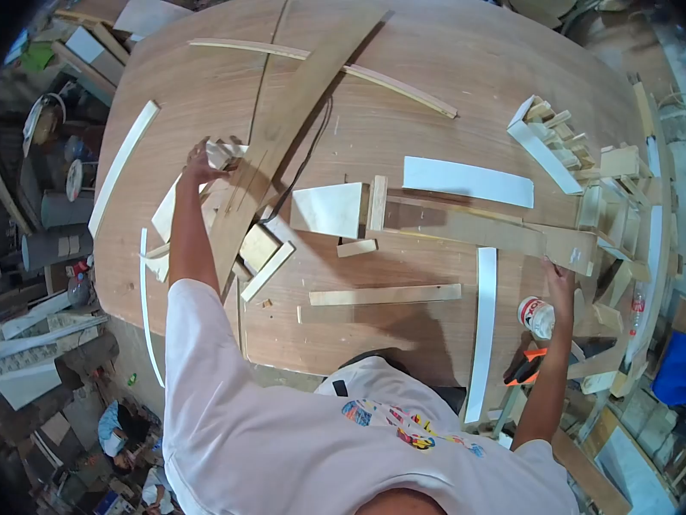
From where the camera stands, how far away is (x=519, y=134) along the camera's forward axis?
493mm

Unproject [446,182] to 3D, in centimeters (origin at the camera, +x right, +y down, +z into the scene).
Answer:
(23.6, -17.5, 55.7)

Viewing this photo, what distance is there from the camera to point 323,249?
2.012ft

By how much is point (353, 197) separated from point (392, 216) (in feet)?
0.38

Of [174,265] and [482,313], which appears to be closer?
[174,265]

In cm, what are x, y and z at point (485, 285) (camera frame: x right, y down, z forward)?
(33.7, 6.4, 56.0)

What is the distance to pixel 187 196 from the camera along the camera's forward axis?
1.327 ft

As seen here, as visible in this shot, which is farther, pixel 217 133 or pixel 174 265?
pixel 217 133

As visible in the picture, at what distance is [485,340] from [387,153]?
516mm

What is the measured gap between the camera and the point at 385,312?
61.0 centimetres

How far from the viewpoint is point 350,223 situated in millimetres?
411

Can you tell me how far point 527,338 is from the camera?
0.58 m

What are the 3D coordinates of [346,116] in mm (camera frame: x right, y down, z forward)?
(6, -334, 565)

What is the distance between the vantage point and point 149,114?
0.60 metres

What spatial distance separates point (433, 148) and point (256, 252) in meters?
0.49

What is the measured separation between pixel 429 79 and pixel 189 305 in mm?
686

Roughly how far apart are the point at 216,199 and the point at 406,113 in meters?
0.52

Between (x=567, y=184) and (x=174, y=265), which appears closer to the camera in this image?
(x=174, y=265)

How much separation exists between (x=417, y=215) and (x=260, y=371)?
156.1 cm

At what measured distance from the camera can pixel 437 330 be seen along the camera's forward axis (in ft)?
1.98

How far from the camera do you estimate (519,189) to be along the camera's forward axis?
1.755 ft
